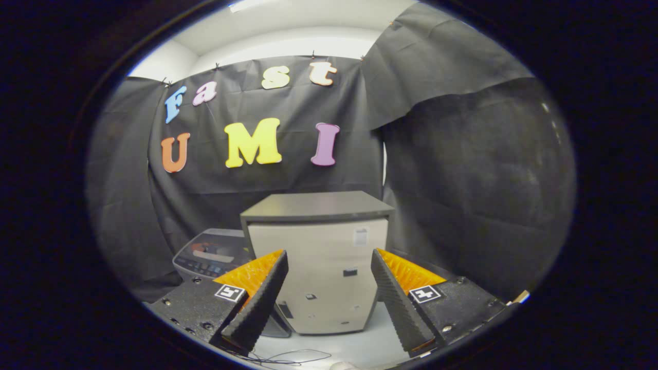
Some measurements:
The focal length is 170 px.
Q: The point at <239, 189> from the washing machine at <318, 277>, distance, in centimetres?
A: 79.6 centimetres
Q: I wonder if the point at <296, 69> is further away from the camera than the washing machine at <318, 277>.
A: yes
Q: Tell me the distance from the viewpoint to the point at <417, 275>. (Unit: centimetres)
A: 9.0 centimetres
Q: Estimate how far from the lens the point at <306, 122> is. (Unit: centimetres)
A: 93.1 centimetres
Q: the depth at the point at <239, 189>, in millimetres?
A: 913 millimetres
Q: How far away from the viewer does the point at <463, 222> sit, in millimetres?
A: 444 millimetres
